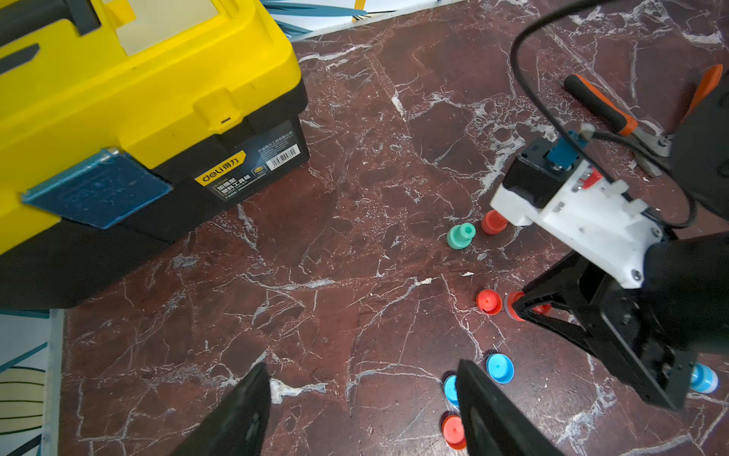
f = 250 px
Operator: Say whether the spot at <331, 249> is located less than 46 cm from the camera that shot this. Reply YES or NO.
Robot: YES
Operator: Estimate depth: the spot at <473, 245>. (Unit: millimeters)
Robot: 318 mm
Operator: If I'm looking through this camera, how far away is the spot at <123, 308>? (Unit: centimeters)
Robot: 29.8 cm
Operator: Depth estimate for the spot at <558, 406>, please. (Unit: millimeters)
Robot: 268 mm
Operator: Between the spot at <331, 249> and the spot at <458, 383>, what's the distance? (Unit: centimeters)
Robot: 23.6 cm
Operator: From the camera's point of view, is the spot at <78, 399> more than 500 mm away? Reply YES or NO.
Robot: NO
